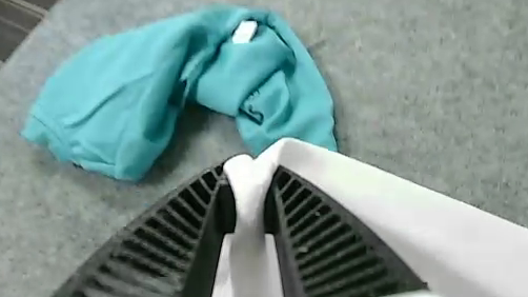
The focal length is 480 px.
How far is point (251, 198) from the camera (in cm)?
12.2
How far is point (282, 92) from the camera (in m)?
0.315
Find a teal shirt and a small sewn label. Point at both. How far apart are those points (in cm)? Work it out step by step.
Teal shirt: at (105, 113), depth ≈ 32.1 cm
Small sewn label: at (246, 31), depth ≈ 34.2 cm
Difference in the image plane ≈ 10.9 cm
Depth difference = 34.2 - 32.1 = 2.1 cm
Straight-line distance = √(difference in the image plane² + depth difference²) = √(10.9² + 2.1²) = 11.1 cm
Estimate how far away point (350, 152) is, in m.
0.304
